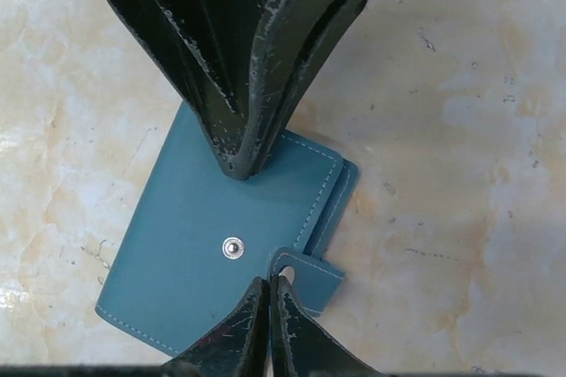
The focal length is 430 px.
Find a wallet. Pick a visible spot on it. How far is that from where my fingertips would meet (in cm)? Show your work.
Where the fingertips would meet: pixel (270, 288), depth ≈ 14.9 cm
Wallet: pixel (221, 230), depth ≈ 17.8 cm
Ahead = object depth - fingertip depth = 17.8 - 14.9 = 2.9 cm
Right of the fingertips ≈ -2.1 cm
Down from the fingertips ≈ -2.0 cm
Total distance = √(ahead² + right² + down²) = √(2.9² + (-2.1)² + (-2.0)²) = 4.1 cm
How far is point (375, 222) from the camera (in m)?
0.181
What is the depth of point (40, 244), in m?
0.204
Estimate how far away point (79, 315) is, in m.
0.203
